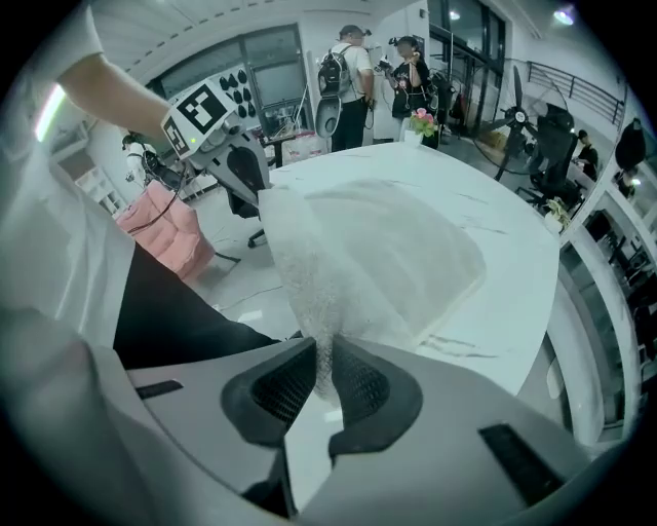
The z-distance from the camera to the towel located at column 401, row 258 is 195 mm.
Along the camera's viewing axis, the surface at column 247, row 247 is 1324 mm out.
The z-distance from the camera to the surface at column 310, row 179 is 370 mm.
